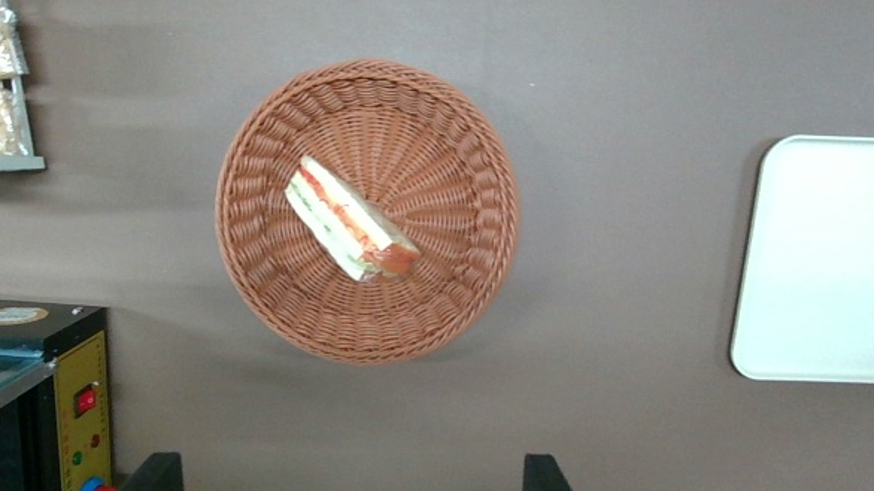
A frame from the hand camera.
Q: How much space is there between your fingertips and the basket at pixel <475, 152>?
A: 44.5 cm.
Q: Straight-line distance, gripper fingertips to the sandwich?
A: 36.5 cm.
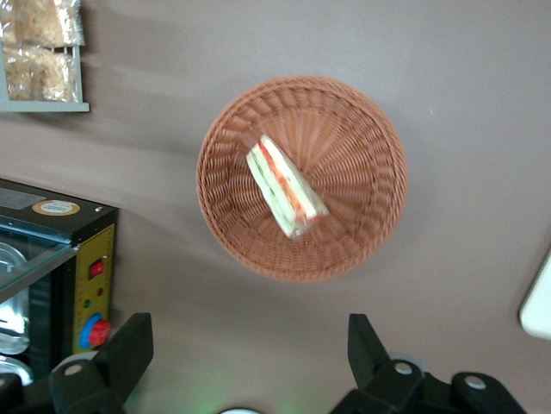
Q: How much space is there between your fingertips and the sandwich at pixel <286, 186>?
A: 27.6 cm.
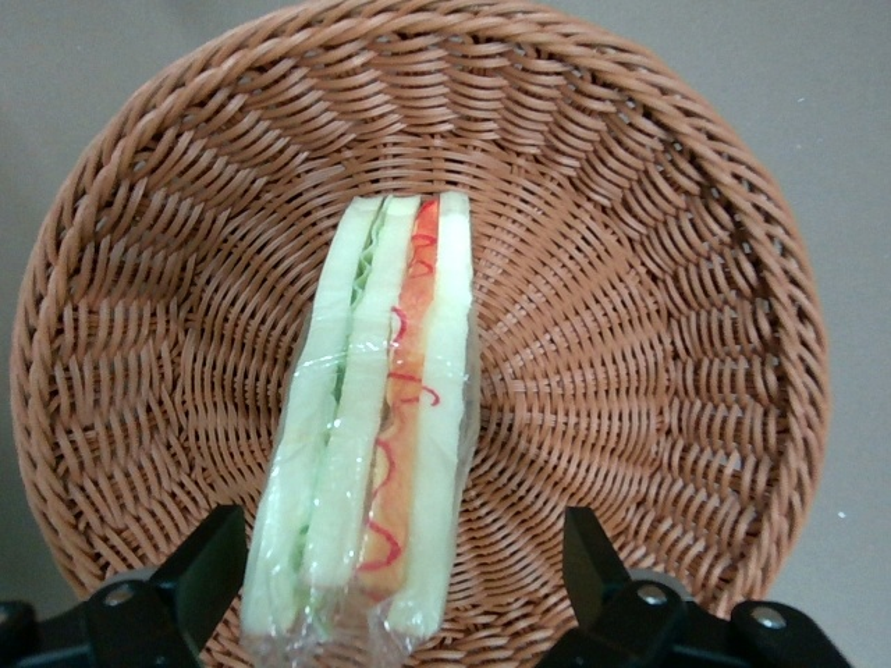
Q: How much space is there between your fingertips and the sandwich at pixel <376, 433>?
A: 3.4 cm.
